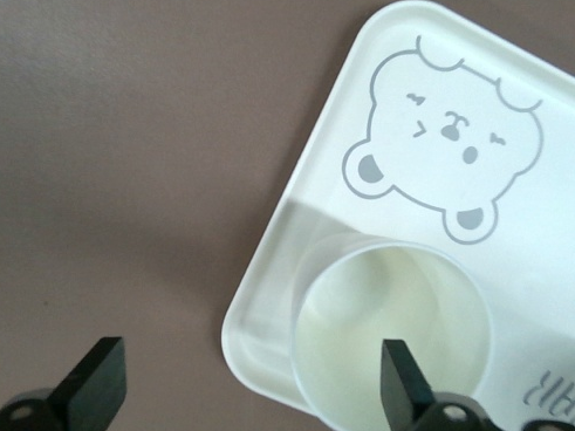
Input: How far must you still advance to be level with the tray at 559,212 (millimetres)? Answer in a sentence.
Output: Counting only the direction the gripper points, the tray at 559,212 is ahead of the jaw tips by 91 mm.
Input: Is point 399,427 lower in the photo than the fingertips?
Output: Yes.
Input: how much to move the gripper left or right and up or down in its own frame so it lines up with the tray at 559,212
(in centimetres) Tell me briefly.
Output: The gripper should go 16.5 cm right and 4.4 cm up.
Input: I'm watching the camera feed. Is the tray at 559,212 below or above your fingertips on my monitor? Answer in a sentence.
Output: In the image, the tray at 559,212 is above the fingertips.
